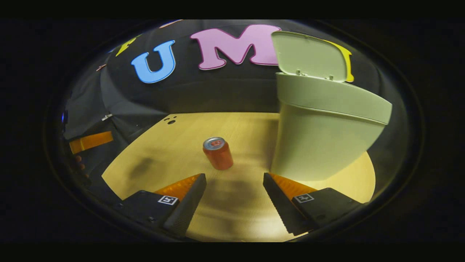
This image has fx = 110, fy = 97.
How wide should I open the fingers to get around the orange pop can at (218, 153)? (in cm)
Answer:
6 centimetres
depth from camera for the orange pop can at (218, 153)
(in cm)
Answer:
The orange pop can at (218, 153) sits about 25 centimetres away.
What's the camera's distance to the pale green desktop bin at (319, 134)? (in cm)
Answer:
Somewhere near 12 centimetres.
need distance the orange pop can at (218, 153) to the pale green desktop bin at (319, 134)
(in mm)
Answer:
208 millimetres or so.
